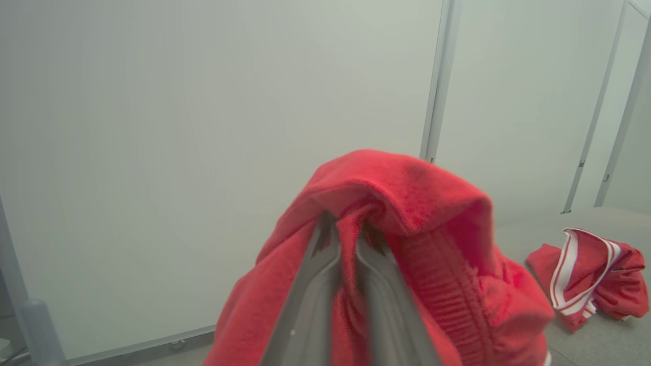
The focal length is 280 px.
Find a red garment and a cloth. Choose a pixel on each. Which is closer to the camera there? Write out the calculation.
Red garment: pixel (481, 300), depth ≈ 9.0 cm
Cloth: pixel (588, 272), depth ≈ 41.9 cm
Compare the depths: 9.0 < 41.9
Closer: red garment
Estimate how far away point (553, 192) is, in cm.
138.3
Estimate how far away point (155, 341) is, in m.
0.645
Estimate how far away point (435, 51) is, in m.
0.802
